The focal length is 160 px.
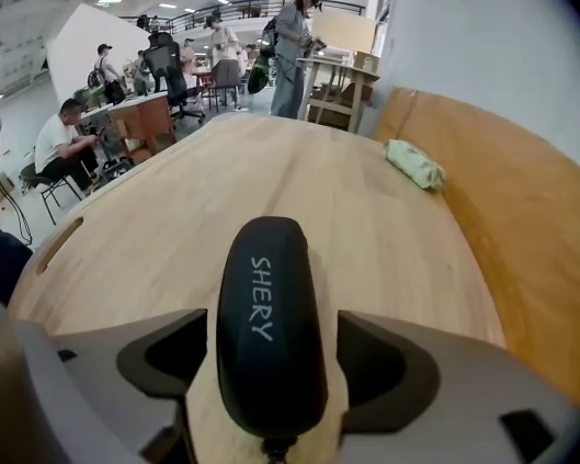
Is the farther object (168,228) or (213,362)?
(168,228)

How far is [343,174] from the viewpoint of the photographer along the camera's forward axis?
32.2cm

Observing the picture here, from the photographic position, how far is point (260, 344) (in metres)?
0.085

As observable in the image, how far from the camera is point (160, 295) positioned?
13.1cm

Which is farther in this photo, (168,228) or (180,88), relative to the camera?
(180,88)

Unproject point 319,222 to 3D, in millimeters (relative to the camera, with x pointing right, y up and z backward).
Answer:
(41, 14, -228)

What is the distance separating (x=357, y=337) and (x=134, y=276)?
218 millimetres

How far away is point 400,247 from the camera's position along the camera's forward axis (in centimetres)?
22.3

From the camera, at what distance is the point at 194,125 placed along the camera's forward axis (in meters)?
1.657

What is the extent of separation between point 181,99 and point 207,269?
2.206 m

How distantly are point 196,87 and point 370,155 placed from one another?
2218 millimetres

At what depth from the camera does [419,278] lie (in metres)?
0.194

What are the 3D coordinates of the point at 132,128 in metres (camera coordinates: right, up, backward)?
(-1.448, 0.991, -0.984)

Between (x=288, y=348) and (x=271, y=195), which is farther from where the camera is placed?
(x=271, y=195)

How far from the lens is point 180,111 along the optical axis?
1.487m

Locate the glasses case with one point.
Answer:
(271, 315)

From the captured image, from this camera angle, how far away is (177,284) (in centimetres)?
14.2

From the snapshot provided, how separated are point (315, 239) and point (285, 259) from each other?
0.095 m
